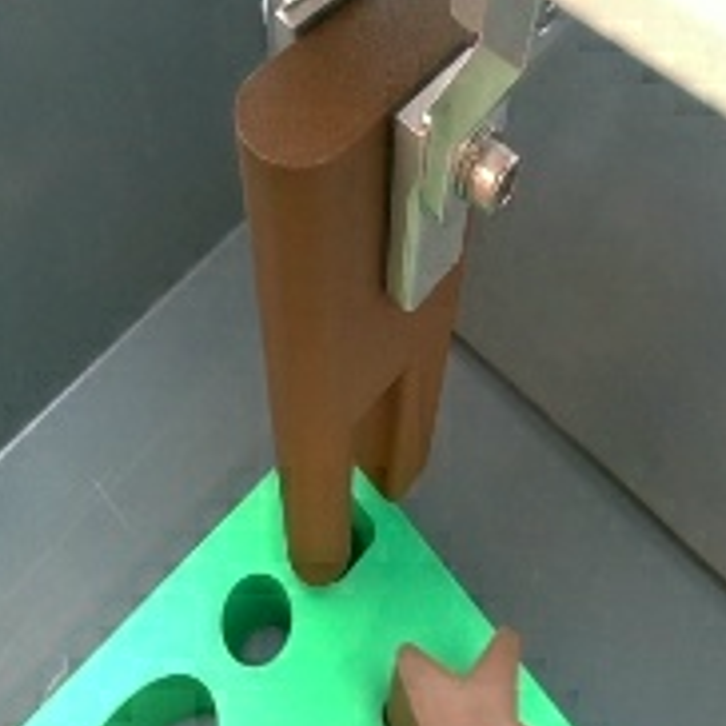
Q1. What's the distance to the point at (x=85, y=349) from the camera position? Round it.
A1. 13 inches.

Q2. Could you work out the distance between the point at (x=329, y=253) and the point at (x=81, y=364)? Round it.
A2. 10 inches.

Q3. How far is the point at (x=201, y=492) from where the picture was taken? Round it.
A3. 12 inches.

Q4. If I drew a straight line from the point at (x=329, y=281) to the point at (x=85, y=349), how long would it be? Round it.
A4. 10 inches.

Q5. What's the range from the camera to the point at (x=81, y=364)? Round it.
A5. 13 inches.

